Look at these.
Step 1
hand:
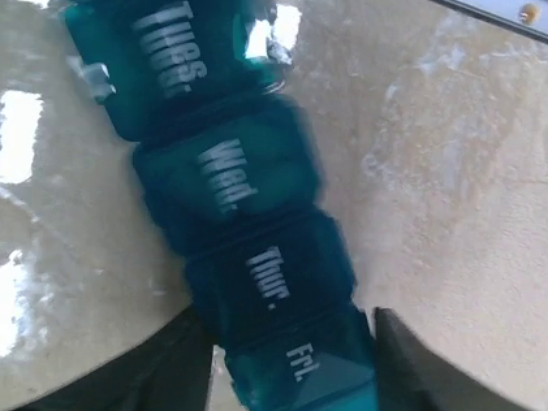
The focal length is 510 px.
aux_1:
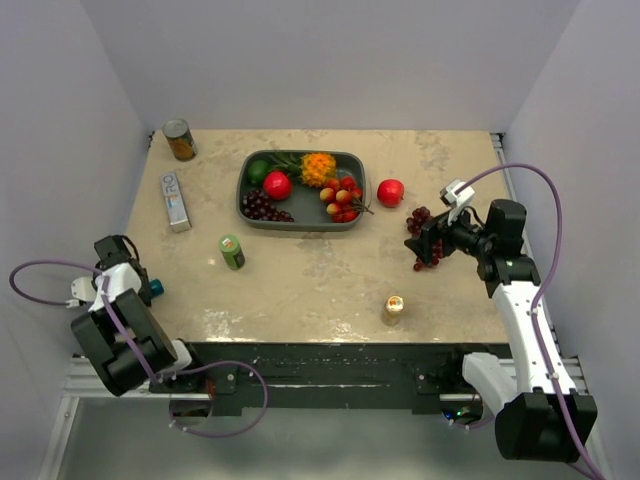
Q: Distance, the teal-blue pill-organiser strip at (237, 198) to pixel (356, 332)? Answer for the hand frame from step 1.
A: 4.7 centimetres
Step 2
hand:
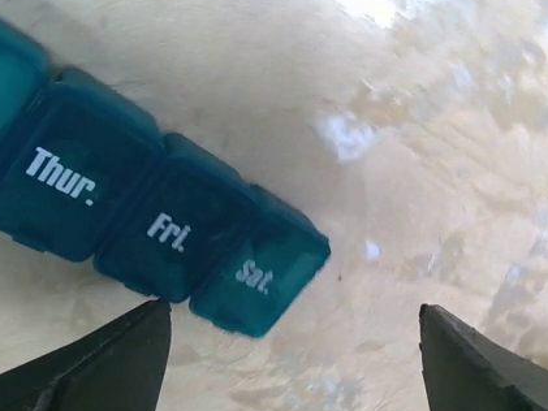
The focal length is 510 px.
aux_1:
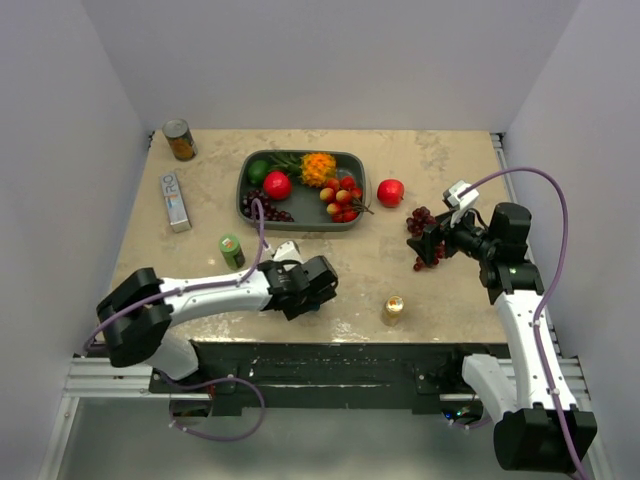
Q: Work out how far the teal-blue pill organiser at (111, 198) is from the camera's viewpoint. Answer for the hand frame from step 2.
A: 12.7 centimetres
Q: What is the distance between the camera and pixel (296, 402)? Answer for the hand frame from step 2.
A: 21.1 centimetres
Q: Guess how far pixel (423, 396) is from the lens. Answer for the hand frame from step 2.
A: 23.6 centimetres
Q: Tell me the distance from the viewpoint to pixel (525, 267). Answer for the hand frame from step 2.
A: 21.4 centimetres
